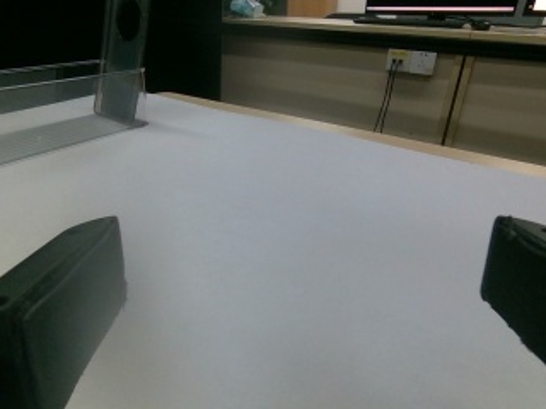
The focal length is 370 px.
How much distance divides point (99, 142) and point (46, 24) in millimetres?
762

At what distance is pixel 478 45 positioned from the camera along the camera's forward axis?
1270 millimetres

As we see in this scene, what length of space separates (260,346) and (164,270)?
3.35 inches

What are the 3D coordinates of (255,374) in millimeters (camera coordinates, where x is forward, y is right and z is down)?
(173, -8, 79)

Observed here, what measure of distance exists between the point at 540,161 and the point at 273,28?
1165 millimetres

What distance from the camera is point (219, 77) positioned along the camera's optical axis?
1.547 metres

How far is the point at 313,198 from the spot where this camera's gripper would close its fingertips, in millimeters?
213

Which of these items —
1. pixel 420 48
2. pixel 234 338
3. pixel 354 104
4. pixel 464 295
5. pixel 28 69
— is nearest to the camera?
pixel 234 338

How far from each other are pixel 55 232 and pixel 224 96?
5.659 ft

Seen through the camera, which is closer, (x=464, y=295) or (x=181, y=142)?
(x=464, y=295)

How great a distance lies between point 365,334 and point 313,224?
10.9cm

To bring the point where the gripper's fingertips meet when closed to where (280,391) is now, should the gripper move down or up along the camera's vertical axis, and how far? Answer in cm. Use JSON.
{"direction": "down", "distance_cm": 7.7}

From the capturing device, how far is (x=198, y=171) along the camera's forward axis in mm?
370

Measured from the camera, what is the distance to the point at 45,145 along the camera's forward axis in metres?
0.393

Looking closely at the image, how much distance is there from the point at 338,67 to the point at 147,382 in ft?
5.090

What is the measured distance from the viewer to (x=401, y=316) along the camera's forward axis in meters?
0.206

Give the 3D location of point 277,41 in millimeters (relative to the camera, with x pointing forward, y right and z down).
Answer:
(1629, 19, -718)

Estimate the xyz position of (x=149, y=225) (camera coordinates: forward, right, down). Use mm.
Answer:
(281, -94, 16)

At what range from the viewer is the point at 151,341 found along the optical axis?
0.187 m

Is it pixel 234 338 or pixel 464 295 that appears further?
pixel 464 295

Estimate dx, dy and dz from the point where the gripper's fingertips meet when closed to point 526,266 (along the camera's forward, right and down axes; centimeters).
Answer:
(-3.5, 4.5, 0.7)

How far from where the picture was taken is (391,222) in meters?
0.290

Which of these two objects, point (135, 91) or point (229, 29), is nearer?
point (135, 91)

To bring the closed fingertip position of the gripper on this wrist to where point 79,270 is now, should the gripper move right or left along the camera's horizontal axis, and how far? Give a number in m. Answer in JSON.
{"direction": "left", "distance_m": 0.045}

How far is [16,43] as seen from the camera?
912 mm

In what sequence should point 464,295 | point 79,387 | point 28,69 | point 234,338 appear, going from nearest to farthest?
point 79,387 < point 234,338 < point 464,295 < point 28,69

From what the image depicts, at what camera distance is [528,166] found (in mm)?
447
